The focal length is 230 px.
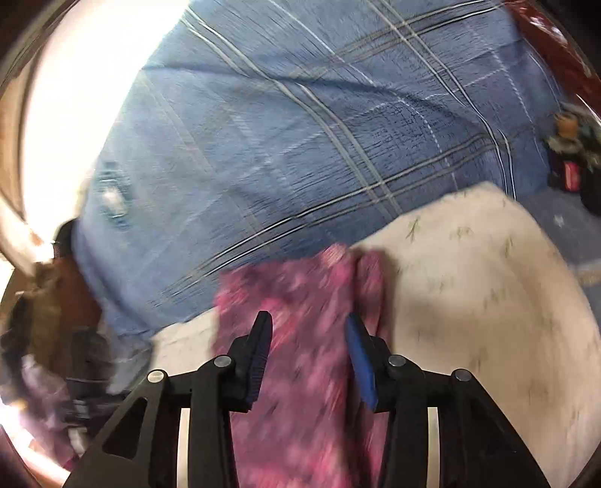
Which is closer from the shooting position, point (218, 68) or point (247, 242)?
point (218, 68)

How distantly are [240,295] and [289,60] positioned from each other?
0.260 meters

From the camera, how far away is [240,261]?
294mm

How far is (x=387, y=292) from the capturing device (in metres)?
0.204

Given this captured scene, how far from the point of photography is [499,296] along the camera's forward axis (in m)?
0.128

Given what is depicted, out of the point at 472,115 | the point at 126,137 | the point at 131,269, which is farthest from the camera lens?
the point at 131,269

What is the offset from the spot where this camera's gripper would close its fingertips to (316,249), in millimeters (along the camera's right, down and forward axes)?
(14, -44, 131)

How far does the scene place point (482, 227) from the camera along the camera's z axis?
0.165 meters

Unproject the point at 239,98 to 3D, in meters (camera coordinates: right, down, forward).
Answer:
(-0.062, -0.154, 0.180)

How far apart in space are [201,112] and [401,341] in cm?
29.2

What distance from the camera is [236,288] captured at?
0.902 ft

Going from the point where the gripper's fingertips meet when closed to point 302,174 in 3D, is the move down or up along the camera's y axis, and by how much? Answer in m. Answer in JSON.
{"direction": "up", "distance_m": 0.115}

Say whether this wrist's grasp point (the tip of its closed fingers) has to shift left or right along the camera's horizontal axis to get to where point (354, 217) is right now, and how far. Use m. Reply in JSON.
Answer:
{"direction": "right", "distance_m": 0.050}

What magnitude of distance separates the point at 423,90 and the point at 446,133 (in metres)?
0.045

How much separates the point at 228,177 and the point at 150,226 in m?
0.180

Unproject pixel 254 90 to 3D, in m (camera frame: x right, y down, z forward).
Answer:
(-0.047, -0.157, 0.175)

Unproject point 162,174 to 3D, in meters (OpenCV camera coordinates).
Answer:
(-0.184, -0.106, 0.248)

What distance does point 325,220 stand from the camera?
23.7cm

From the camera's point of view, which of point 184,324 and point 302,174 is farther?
point 184,324

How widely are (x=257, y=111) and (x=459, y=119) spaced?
0.626ft

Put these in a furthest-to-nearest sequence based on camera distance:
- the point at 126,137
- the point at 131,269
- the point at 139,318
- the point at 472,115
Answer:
the point at 139,318
the point at 131,269
the point at 126,137
the point at 472,115

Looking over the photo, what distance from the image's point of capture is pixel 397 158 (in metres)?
0.186

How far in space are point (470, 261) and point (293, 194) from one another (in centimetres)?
18.0

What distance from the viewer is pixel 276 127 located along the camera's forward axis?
0.632 ft

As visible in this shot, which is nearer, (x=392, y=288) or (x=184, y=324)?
(x=392, y=288)

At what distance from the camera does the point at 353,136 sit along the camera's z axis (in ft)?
0.605

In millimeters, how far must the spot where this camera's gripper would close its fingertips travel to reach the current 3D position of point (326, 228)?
133
